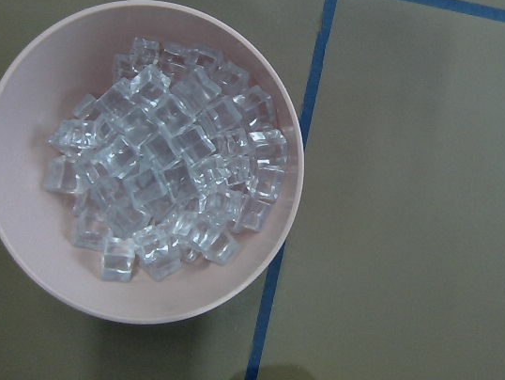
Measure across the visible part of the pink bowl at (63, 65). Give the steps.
Actual size ≈ 19.9 cm
Opposite edges: (147, 1), (147, 323)
Apparent size = 323 - 1 = 322 px
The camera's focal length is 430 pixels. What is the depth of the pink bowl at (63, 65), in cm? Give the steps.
Depth = focal length · actual size / apparent size = 430 · 19.9 / 322 = 26.6 cm
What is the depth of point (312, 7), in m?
0.36
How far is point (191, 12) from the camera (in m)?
0.27
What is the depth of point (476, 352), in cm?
37.4
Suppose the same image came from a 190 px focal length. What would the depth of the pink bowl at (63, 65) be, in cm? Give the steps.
Depth = focal length · actual size / apparent size = 190 · 19.9 / 322 = 11.7 cm
